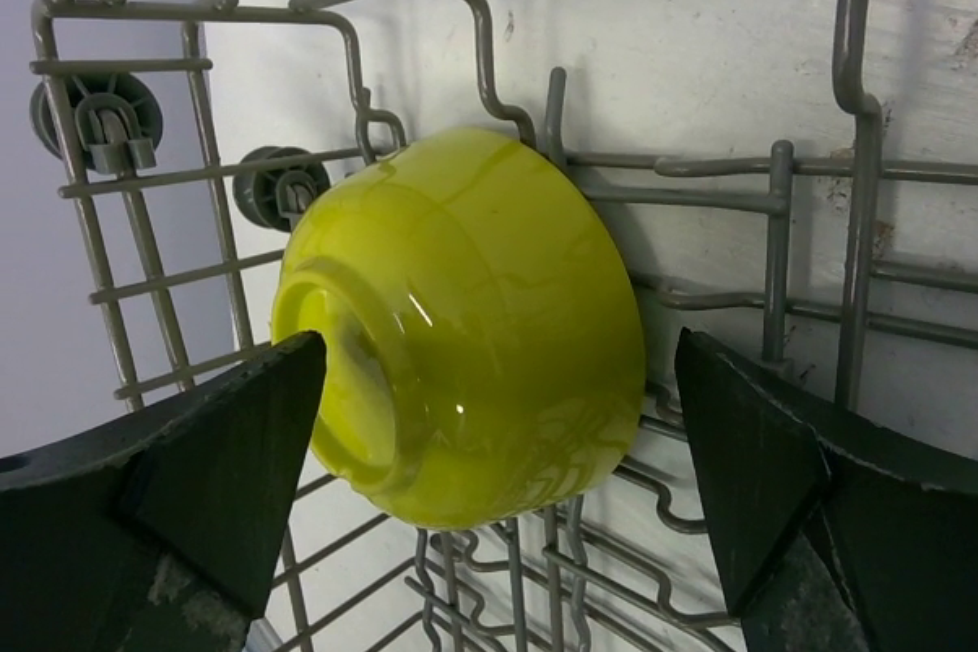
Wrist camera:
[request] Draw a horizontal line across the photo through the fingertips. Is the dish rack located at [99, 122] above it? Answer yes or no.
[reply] yes
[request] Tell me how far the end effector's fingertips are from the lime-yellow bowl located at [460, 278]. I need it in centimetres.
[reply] around 3.1 cm
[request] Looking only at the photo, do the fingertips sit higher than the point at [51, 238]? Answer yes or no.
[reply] no
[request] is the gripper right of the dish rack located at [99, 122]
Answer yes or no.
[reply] yes
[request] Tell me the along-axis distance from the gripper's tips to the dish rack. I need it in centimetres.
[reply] around 6.0 cm
